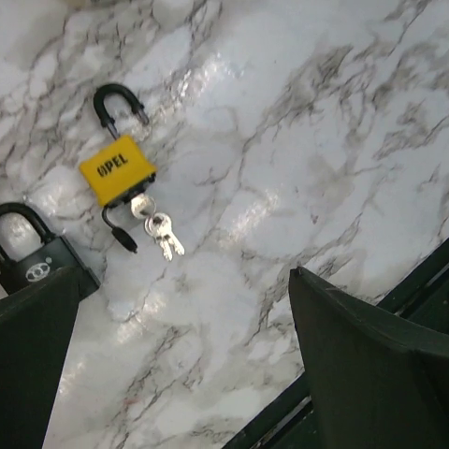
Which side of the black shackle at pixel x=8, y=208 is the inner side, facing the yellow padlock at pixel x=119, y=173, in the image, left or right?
Right
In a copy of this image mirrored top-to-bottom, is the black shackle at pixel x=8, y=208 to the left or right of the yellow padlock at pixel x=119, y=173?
Left
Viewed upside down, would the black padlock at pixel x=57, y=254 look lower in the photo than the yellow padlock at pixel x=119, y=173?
No
